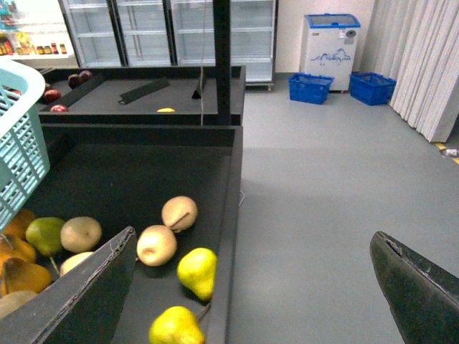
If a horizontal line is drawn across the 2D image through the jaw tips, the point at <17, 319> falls below it.
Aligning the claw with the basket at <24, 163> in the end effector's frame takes 28.6 cm to the left and 10.7 cm down.
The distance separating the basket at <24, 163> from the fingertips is 40.3 cm.
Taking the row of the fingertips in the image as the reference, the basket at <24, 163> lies above it.
